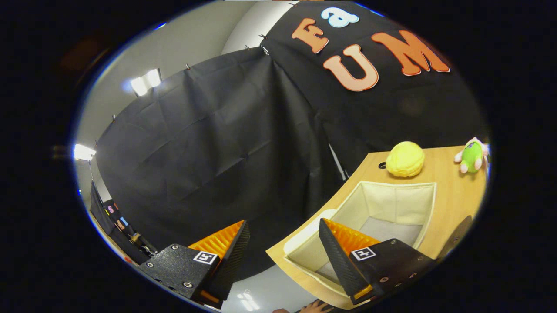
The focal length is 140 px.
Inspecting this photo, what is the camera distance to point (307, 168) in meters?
0.961

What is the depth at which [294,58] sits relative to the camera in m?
0.798

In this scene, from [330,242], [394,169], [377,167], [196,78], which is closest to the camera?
[330,242]

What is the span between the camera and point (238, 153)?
77.6 centimetres

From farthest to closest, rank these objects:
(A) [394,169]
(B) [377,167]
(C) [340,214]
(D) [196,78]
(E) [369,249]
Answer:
(D) [196,78] > (B) [377,167] > (A) [394,169] > (C) [340,214] > (E) [369,249]

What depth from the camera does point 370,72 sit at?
1.615 feet

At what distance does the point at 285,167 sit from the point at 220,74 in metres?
0.867

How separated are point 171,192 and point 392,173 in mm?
1050

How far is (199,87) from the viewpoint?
2.199ft

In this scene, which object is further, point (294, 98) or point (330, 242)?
point (294, 98)

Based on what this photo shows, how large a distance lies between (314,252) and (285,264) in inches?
10.47

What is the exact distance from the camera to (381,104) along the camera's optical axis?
0.574 m

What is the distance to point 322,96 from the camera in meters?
0.875

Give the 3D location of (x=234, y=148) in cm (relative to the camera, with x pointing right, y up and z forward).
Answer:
(-26.8, 9.1, 76.7)

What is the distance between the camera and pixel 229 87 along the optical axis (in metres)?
0.767

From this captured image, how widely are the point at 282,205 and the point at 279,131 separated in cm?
53.8

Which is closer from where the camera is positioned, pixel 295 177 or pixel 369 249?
pixel 369 249

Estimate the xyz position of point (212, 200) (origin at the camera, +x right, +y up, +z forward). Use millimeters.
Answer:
(-390, -242, 699)

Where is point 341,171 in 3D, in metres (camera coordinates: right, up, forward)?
(0.464, -0.080, 1.052)

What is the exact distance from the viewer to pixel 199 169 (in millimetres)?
676

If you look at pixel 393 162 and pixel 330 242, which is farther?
pixel 393 162

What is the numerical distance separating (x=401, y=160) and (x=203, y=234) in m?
1.064

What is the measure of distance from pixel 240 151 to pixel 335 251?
2.516 ft
